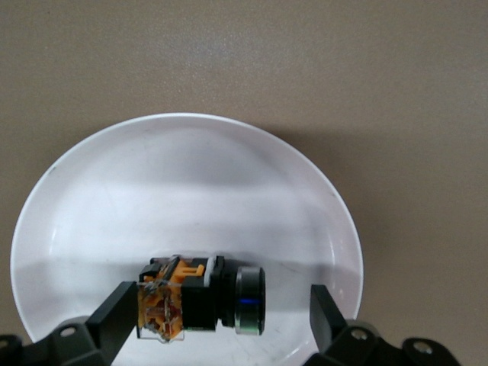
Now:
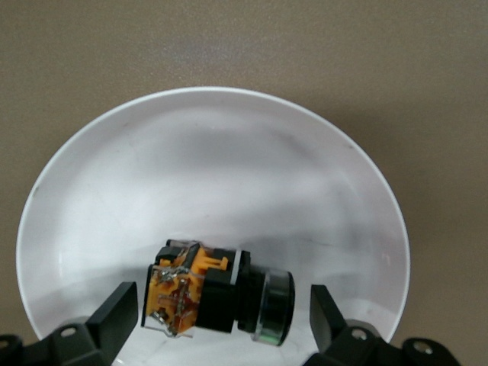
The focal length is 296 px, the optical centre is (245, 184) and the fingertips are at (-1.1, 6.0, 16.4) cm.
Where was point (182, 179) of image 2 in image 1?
[183, 187]
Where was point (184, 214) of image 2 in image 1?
[178, 219]
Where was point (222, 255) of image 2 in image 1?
[199, 263]
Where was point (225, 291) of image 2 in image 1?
[204, 291]
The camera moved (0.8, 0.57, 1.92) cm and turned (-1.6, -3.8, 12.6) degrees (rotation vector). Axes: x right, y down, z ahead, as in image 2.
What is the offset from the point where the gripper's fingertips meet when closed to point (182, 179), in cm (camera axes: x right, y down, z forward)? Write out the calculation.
Match in image 1: (183, 187)
Lens distortion: small
Corrected for the turn = (183, 187) rotated by (1.6, 3.8, -12.6) degrees = (204, 190)
Parallax in x = 204 - 182 = 22 px
Pixels from centre = 204 - 245 = -41 px
Depth = (focal length × move right - pixels from centre × move ahead) / parallax = (296 × 0.8 - (-41) × 1.92) / 22 = (236.8 - (-78.72)) / 22 = 315.52 / 22 = 14.3 cm
Right of the camera = (x - centre x) × depth / focal length = (182 - 245) × 14.3 / 296 = -3.0 cm
Down from the camera = (y - centre y) × depth / focal length = (179 - 184) × 14.3 / 296 = -0.2 cm
From the fingertips = (right, down, depth) - fingertips = (-3.0, -0.2, 14.3) - (-1.1, 6.0, 16.4) = (-1.9, -6.2, -2.1) cm
Would closing now pinch that exact spot? no
